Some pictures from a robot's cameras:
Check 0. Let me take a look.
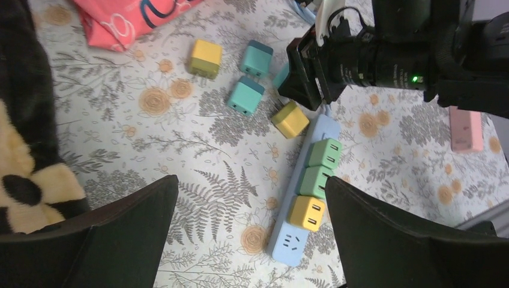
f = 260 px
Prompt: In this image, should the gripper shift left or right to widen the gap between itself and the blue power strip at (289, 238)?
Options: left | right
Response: left

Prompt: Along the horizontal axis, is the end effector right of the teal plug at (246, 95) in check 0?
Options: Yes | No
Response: Yes

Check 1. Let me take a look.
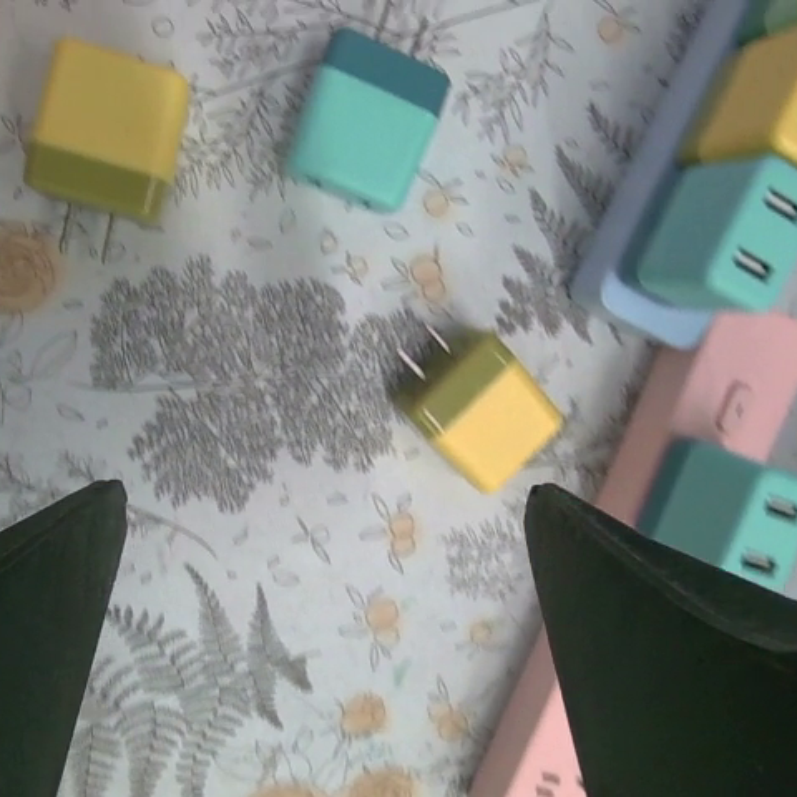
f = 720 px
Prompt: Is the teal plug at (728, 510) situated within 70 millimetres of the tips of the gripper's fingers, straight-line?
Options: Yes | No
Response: No

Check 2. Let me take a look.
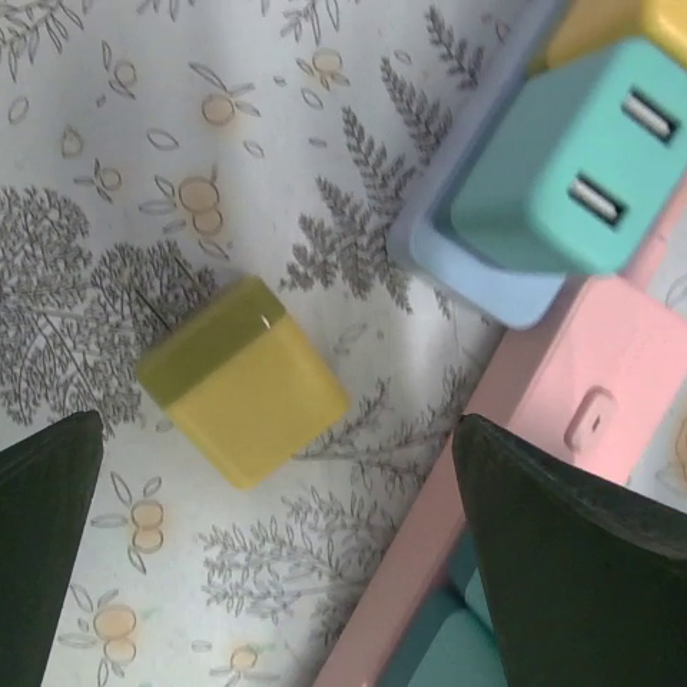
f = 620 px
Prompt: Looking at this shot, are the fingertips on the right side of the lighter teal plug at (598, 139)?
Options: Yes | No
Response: No

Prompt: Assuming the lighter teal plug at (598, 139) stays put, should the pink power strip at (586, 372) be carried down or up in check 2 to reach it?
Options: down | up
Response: up

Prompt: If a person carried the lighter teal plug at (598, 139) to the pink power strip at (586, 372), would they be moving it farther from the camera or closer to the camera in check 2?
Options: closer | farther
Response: farther

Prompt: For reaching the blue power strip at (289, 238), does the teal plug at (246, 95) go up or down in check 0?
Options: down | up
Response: down

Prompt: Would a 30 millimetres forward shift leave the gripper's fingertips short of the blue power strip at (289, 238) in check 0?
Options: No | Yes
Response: Yes

